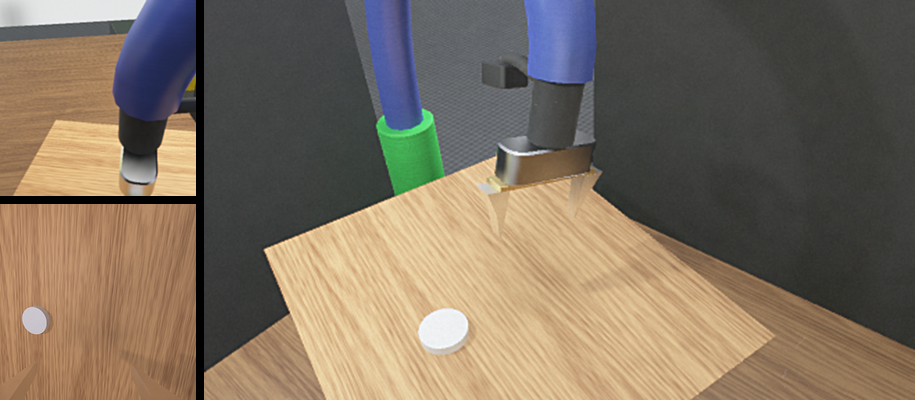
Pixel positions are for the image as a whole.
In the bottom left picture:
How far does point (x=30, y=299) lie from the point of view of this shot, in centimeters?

About 23.5 centimeters from the camera.

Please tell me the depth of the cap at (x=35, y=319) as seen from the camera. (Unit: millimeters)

About 227 millimeters.

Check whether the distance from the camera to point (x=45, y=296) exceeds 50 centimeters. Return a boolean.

False

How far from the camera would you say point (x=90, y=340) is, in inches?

I'd estimate 8.9 inches.

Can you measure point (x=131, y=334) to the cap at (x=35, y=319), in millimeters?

Estimated: 164 millimeters.

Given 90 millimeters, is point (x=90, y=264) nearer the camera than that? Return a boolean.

False

